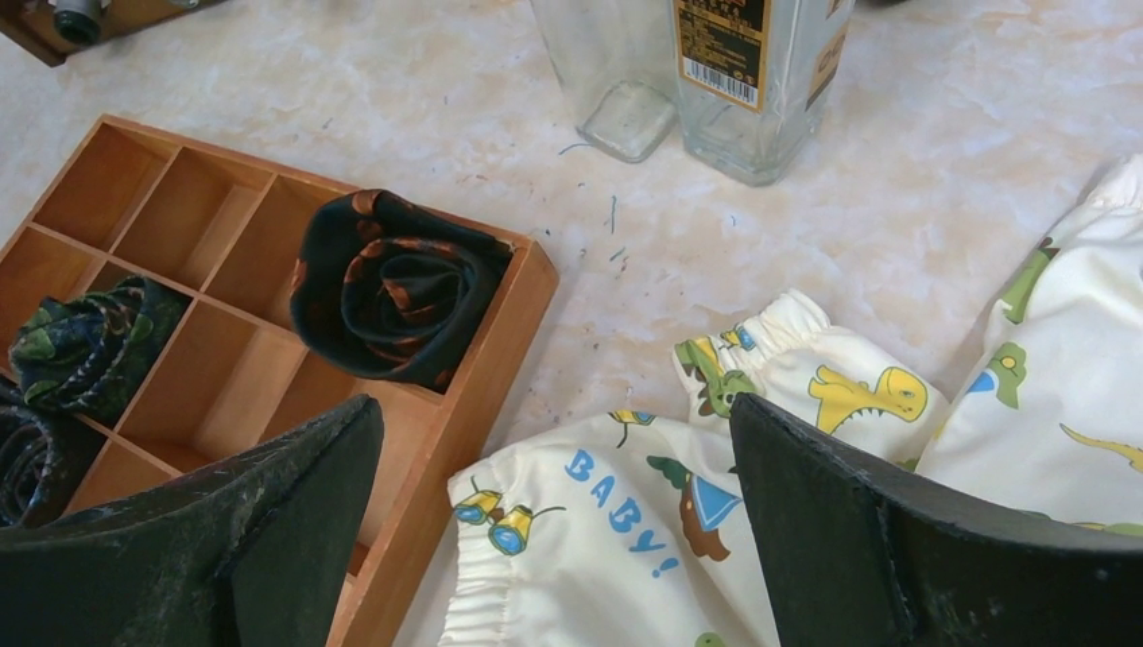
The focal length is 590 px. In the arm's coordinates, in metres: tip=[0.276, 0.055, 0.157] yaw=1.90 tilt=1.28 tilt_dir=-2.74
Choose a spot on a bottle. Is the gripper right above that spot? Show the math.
Bottle: at (759, 46)
Where the gripper would land: (615, 474)
Error right in the picture ≈ 0.071 m
Error up in the picture ≈ 0.150 m
Picture right, in the arm's axes = (cos(yaw), sin(yaw)) = (cos(1.90), sin(1.90)) = (-0.323, 0.946)
Picture up, in the arm's axes = (-sin(yaw), cos(yaw)) = (-0.946, -0.323)
Move = error right · picture right + error up · picture up = 0.071 · (-0.323, 0.946) + 0.150 · (-0.946, -0.323) = (-0.165, 0.019) m
Goal = tip + move = (0.276, 0.055) + (-0.165, 0.019) = (0.111, 0.074) m
Distance to move = √((-0.165)² + 0.019²) = 0.166 m
Lined up (within 0.02 m)? 0.166 ≥ 0.02, so no
